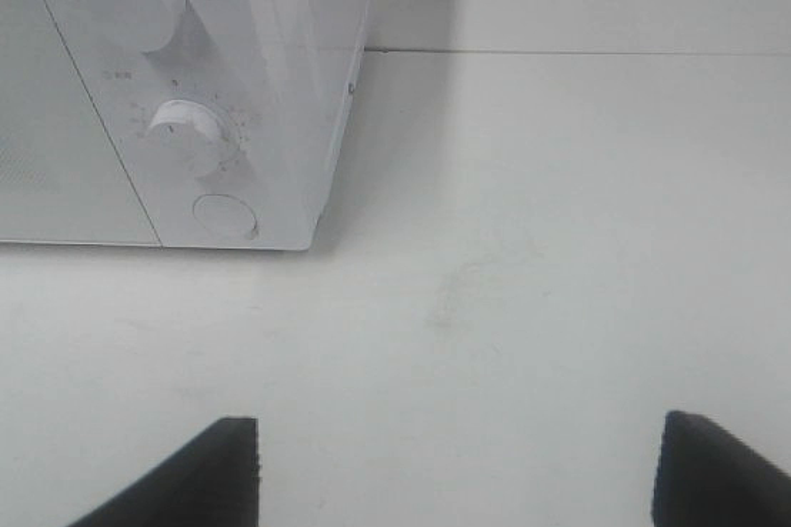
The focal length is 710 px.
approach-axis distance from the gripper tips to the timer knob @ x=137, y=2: 21 cm
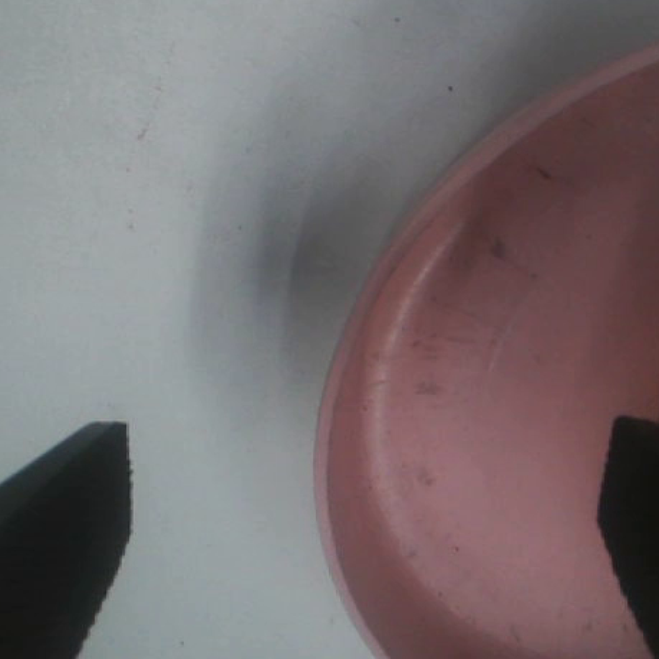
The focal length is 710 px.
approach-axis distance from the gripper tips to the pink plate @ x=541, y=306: 5 cm
